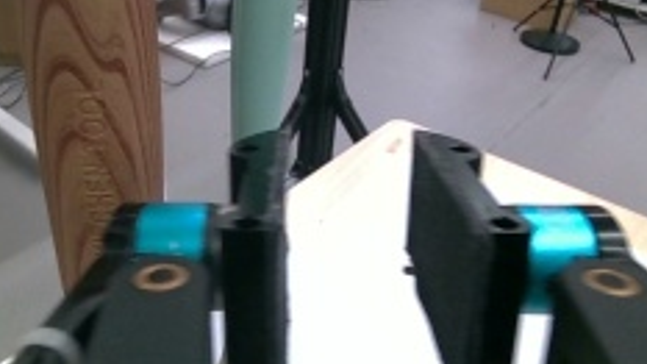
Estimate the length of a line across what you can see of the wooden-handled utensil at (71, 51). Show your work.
Real span ≈ 2.1 cm
Endpoints: (24, 55), (154, 45)
Apparent span = √((154 − 24)² + (55 − 45)²) = 130 px
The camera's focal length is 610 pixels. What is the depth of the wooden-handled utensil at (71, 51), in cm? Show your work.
Distance = focal length × real span / apparent span = 610 × 2.1 / 130 = 9.9 cm
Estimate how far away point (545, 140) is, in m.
2.079
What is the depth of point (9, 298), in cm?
134.0
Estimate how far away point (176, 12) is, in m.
2.587
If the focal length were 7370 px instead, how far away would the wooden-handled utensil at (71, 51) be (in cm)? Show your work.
Distance = focal length × real span / apparent span = 7370 × 2.1 / 130 = 119.1 cm
